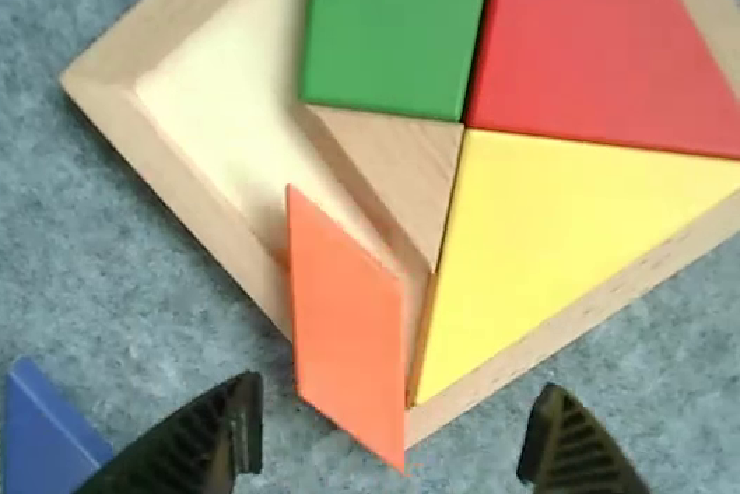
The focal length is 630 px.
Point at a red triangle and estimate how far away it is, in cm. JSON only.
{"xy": [595, 49], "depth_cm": 13.1}
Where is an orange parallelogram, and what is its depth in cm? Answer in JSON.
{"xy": [344, 322], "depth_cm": 14.8}
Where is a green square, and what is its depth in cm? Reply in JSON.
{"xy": [395, 20], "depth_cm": 12.9}
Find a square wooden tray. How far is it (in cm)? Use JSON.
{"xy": [147, 93], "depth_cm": 13.7}
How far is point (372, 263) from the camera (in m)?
0.14
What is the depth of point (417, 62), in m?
0.13
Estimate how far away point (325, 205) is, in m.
0.15
